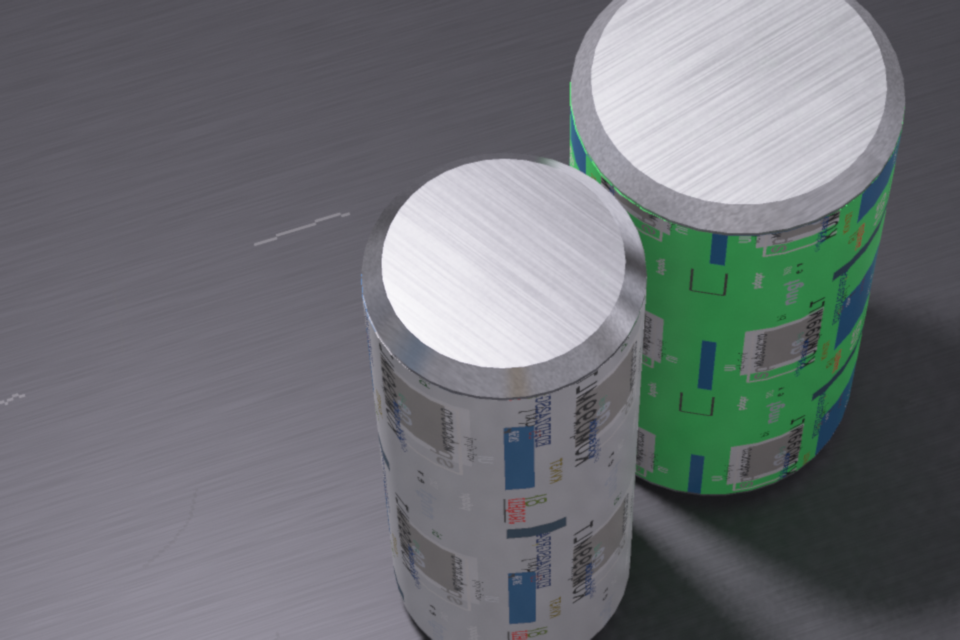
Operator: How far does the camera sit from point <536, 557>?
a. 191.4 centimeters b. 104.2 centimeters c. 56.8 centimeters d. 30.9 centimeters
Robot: c
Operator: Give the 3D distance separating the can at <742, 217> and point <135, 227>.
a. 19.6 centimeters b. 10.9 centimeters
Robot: a
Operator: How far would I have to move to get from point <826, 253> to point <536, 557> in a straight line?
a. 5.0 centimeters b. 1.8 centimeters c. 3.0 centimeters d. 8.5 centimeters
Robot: d
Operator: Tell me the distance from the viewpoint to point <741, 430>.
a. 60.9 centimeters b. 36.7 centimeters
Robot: a
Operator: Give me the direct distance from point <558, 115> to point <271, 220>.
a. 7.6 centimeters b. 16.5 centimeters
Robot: a
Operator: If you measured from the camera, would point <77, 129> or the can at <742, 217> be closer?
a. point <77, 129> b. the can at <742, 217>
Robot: b
